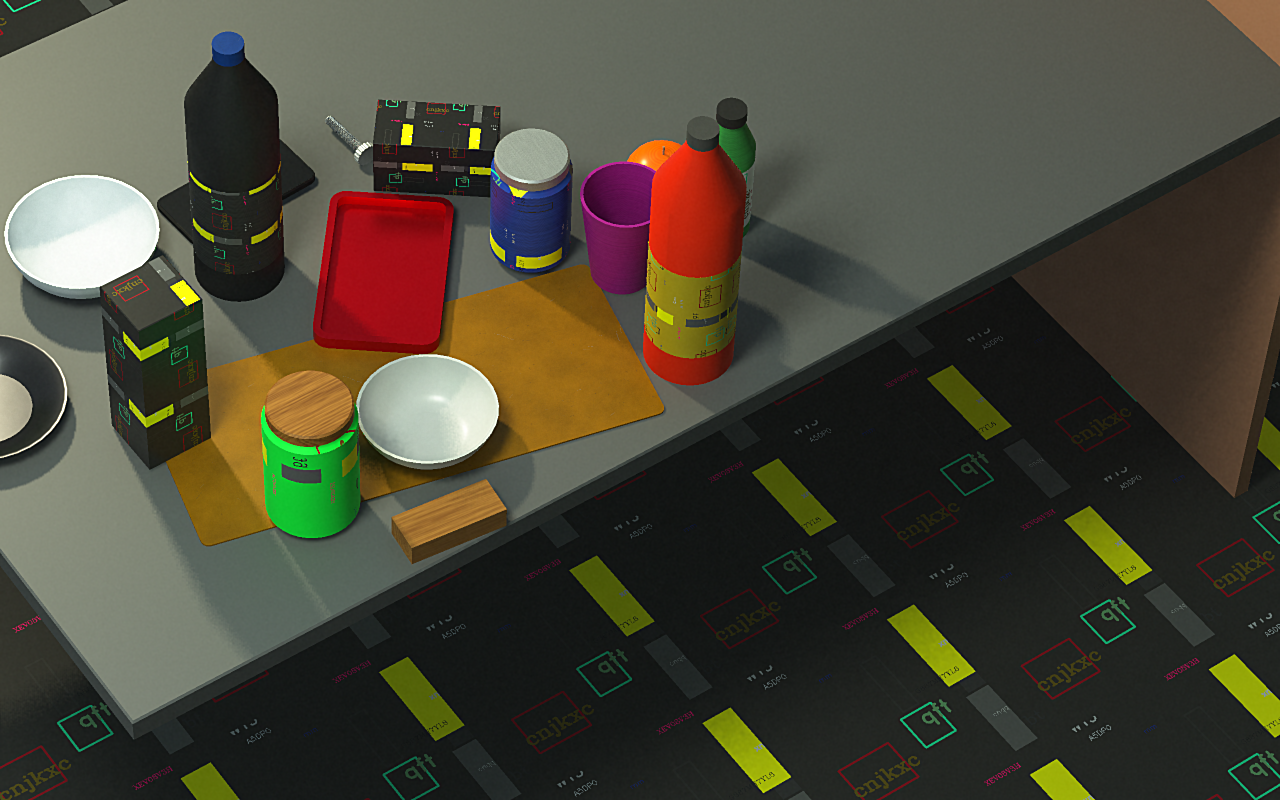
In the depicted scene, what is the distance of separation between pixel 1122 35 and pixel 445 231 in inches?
29.92

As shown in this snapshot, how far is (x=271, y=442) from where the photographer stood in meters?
3.92

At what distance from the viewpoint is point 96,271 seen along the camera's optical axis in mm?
4207

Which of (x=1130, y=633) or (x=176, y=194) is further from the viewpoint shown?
(x=1130, y=633)

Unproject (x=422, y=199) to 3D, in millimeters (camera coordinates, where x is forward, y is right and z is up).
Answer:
(4268, -215, 198)

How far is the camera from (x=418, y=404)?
161.75 inches

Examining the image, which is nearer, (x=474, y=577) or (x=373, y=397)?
(x=373, y=397)

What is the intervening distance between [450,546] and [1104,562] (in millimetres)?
1091

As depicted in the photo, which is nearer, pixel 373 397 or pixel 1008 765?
pixel 373 397

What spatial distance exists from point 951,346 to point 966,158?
713 mm

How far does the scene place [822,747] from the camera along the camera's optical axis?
466.3 cm

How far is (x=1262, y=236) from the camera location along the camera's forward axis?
4.62 m

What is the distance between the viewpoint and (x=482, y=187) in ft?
14.05

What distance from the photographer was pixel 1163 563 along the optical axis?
484.4 cm

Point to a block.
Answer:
[449, 521]

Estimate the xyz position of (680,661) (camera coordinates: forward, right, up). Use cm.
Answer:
(473.1, 4.4, -28.7)

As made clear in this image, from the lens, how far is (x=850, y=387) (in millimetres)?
4995

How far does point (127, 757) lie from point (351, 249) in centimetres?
70.8
